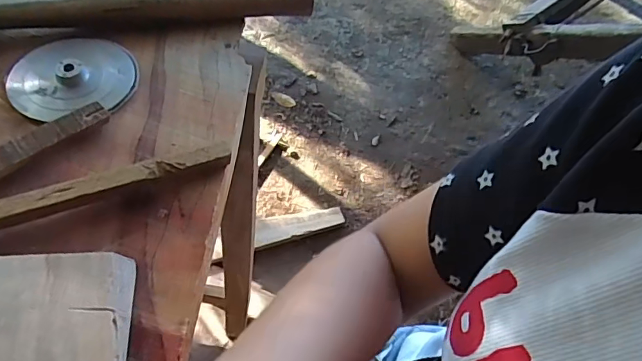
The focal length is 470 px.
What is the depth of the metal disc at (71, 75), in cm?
37.7
